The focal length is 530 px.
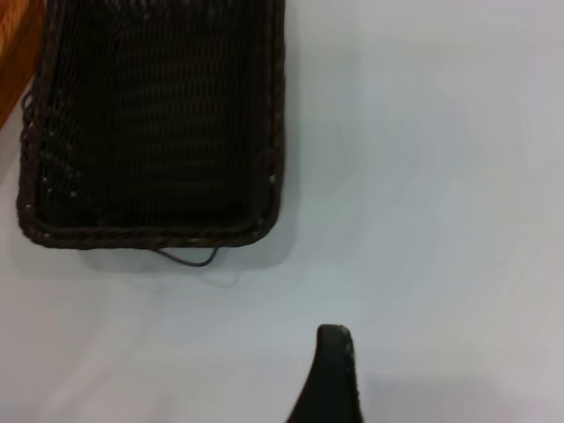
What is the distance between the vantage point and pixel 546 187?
0.475m

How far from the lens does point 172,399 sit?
0.456 m

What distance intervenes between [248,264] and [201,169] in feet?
0.358

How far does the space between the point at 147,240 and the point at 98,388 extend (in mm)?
153

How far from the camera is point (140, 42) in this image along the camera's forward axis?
0.580 meters

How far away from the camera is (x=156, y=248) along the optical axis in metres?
0.411

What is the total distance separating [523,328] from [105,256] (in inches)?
14.59

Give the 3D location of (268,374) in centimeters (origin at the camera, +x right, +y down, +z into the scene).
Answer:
(-0.7, 13.4, 45.3)

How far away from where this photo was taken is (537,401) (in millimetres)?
425

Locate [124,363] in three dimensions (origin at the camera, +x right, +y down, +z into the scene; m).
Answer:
(-0.133, 0.128, 0.470)

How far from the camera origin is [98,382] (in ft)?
1.535

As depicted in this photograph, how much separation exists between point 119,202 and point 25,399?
194mm

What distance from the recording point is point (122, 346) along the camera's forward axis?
474mm

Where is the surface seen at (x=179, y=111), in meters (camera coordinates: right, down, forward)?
(-0.099, -0.107, 0.546)

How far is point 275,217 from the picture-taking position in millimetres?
399

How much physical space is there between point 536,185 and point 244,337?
0.288m

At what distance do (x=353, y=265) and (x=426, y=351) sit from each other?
0.092 metres

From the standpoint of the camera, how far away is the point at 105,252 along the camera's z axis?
1.657 feet
